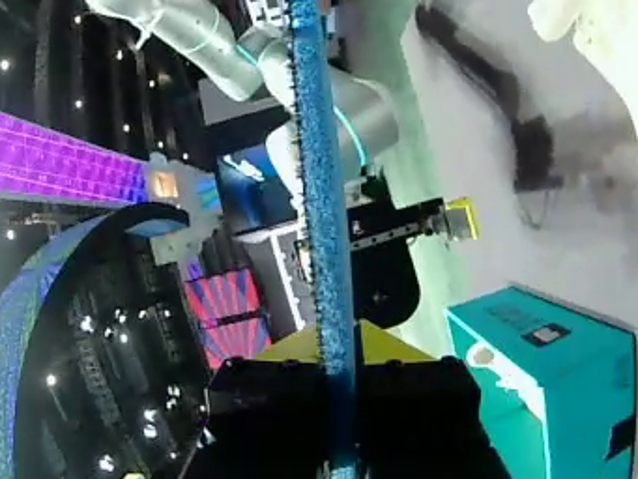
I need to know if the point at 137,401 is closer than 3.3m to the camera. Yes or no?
No.
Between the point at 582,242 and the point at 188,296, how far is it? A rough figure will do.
7.6m.
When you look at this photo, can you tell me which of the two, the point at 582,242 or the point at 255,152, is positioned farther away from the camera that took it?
The point at 255,152.
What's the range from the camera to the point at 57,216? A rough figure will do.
5.1m.
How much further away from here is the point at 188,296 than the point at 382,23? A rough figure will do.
3.9m.
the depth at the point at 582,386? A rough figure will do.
0.4m.
